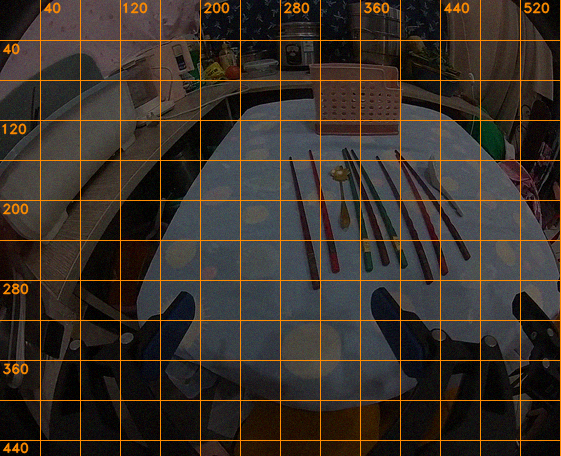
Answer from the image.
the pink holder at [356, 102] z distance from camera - 13.6 inches.
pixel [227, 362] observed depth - 6.7 inches.
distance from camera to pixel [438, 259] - 7.9 inches.
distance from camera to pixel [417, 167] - 12.2 inches.
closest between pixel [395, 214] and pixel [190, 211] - Pixel [395, 214].
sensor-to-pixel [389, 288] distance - 7.5 inches.
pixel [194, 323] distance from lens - 7.6 inches.
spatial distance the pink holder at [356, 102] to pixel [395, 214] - 9.5 inches.
